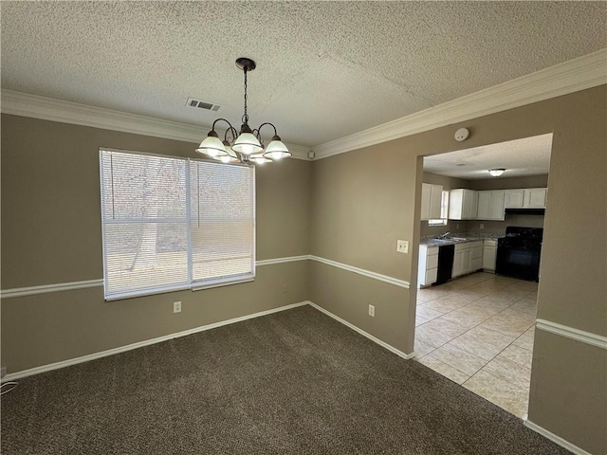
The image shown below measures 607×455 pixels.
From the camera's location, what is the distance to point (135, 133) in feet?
8.64

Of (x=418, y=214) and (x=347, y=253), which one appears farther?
(x=347, y=253)

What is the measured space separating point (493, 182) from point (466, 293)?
3.63 m

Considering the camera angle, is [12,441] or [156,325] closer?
[12,441]

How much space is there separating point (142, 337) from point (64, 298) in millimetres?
846

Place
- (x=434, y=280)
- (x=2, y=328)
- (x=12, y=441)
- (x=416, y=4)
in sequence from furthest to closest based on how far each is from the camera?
1. (x=434, y=280)
2. (x=2, y=328)
3. (x=12, y=441)
4. (x=416, y=4)

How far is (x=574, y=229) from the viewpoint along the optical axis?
1619 millimetres

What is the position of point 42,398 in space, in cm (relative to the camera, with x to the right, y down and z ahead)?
(-211, 139, 200)

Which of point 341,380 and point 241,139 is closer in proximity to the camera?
point 241,139

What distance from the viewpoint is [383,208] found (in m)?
2.88

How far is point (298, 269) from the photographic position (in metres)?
3.96

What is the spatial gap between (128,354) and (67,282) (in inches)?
37.6

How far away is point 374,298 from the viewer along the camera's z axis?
3006 millimetres

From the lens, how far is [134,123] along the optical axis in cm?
260

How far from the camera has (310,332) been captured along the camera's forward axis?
3.16m

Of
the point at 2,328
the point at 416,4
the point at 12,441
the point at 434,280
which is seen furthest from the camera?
the point at 434,280

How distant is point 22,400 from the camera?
1969mm

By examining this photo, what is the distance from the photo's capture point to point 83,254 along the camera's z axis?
2467 millimetres

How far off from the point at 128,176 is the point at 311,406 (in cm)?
283

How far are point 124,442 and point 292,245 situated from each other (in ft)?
8.86

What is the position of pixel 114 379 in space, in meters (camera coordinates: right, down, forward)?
(-1.72, 1.38, 2.24)

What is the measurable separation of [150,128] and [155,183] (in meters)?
0.59

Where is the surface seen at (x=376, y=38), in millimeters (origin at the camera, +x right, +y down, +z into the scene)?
(403, -1050, 1370)
